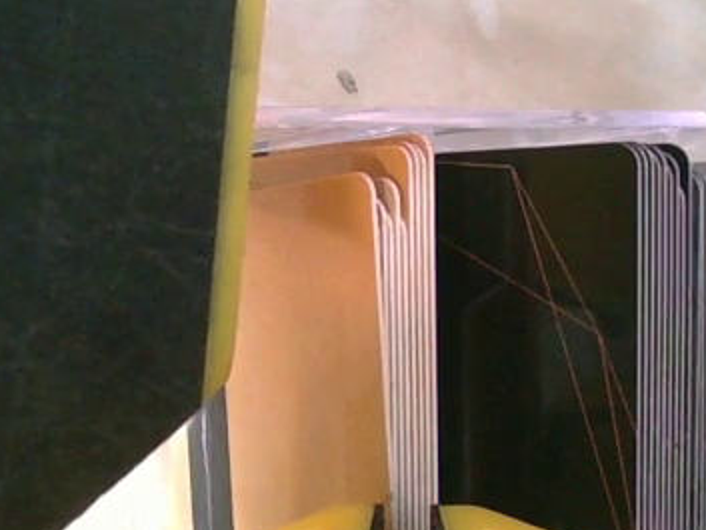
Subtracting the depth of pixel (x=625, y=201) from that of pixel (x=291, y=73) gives 5.2 cm.
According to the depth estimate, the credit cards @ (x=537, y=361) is 10.0 cm from the camera.
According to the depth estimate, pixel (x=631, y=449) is 9.4 cm from the camera.
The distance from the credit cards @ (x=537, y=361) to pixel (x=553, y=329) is 0.5 cm.
